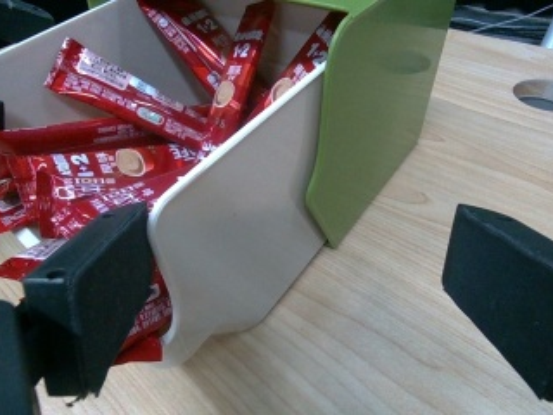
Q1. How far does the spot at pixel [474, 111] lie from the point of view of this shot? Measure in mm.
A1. 301mm.

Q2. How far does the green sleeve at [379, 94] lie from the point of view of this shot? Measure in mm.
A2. 168mm.

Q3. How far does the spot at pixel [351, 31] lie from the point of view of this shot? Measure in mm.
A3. 122mm.

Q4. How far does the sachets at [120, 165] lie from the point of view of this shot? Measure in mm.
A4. 178mm.

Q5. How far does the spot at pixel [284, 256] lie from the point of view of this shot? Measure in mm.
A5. 173mm.

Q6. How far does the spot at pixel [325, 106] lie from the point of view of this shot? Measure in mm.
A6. 130mm.

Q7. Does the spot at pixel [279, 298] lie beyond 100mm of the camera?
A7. Yes.

